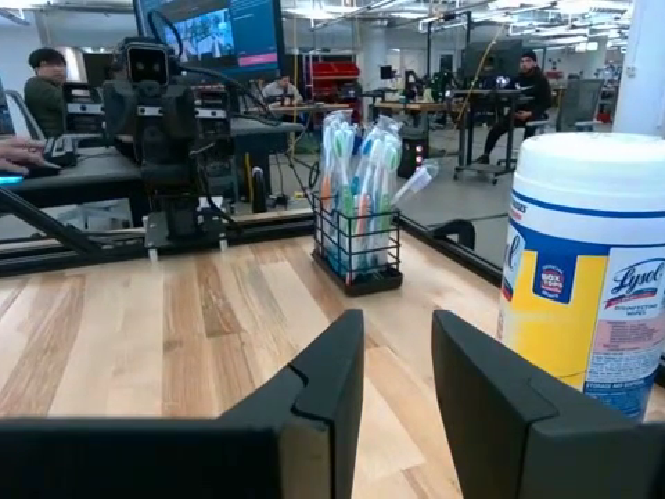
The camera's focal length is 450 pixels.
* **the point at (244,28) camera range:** 105 cm
